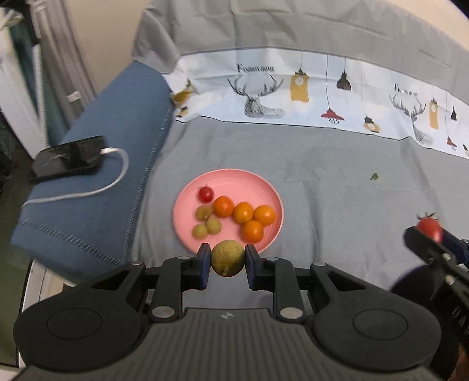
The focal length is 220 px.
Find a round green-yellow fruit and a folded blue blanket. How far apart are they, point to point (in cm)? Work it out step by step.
Round green-yellow fruit: at (228, 258), depth: about 12.7 cm
Folded blue blanket: at (96, 176), depth: about 29.8 cm
Difference across the image: about 21.9 cm
Depth difference = 29.8 - 12.7 = 17.1 cm
Straight-line distance = sqrt(difference across the image^2 + depth difference^2) = sqrt(21.9^2 + 17.1^2) = 27.8 cm
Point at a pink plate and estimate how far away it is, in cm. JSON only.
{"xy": [252, 183], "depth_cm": 44.1}
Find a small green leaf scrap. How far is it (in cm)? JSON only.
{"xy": [374, 176], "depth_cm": 45.6}
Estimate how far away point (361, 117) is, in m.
0.592
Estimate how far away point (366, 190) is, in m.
0.433
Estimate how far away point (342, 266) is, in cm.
33.5
